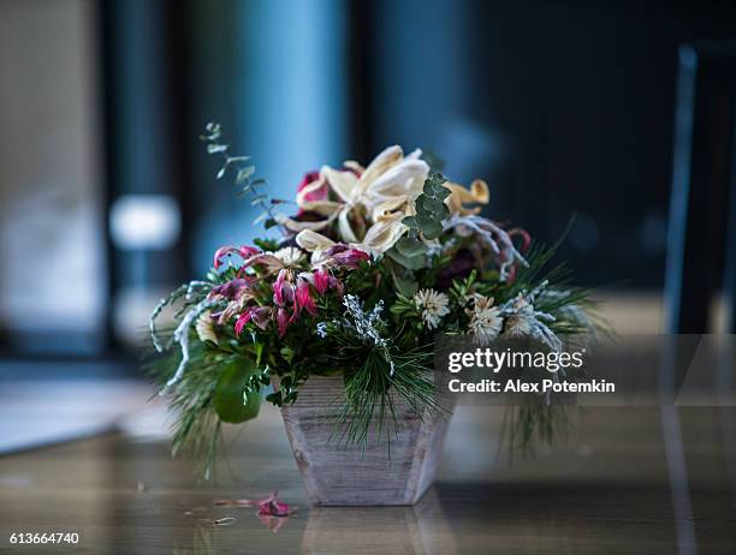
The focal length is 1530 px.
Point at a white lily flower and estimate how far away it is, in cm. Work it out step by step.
Location: (368, 201)
Edge pixels: (297, 242), (427, 165)
Size in pixels = sqrt((427 - 297)^2 + (242 - 165)^2) = 151 px
True size ≈ 12.2 cm
Depth = focal length * true size / size in pixels = 1530 * 12.2 / 151 = 123.6 cm
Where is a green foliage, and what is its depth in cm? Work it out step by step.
Location: (241, 174)
Edge pixels: (205, 126), (277, 224)
Size in pixels = sqrt((277 - 205)^2 + (224 - 126)^2) = 122 px
True size ≈ 10.0 cm
Depth = focal length * true size / size in pixels = 1530 * 10.0 / 122 = 125.4 cm
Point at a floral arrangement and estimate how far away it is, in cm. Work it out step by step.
Location: (352, 297)
Edge pixels: (158, 351), (551, 250)
Size in pixels = sqrt((551 - 158)^2 + (351 - 250)^2) = 406 px
True size ≈ 31.9 cm
Depth = focal length * true size / size in pixels = 1530 * 31.9 / 406 = 120.2 cm
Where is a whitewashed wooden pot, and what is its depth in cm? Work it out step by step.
Location: (358, 464)
Edge pixels: (286, 433), (435, 470)
Size in pixels = sqrt((435 - 286)^2 + (470 - 433)^2) = 154 px
True size ≈ 12.3 cm
Depth = focal length * true size / size in pixels = 1530 * 12.3 / 154 = 122.2 cm
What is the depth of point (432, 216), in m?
1.160
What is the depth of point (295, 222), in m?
1.260
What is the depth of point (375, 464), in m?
1.218
